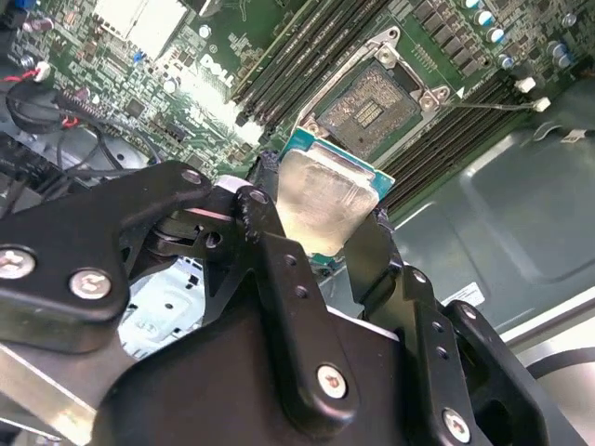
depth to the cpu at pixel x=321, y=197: 14 cm.
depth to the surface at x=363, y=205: 15 cm.
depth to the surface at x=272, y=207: 11 cm.
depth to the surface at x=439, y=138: 28 cm.
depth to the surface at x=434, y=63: 25 cm.
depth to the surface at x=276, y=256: 8 cm.
